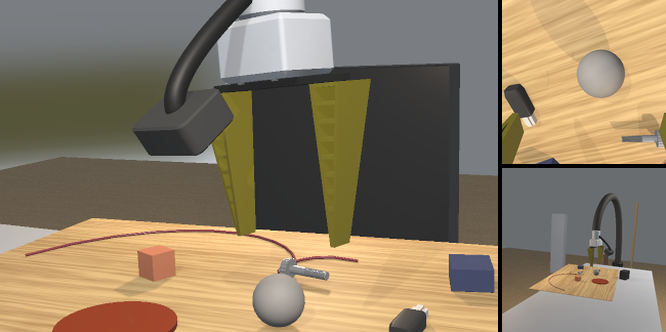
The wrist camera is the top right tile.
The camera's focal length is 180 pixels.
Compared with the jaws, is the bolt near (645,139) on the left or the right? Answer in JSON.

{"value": "right"}

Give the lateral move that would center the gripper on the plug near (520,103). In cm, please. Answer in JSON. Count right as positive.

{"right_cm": -7.1}

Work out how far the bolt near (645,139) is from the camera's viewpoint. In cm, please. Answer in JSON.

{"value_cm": 19.5}

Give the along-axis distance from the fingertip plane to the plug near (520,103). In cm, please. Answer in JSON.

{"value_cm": 5.7}

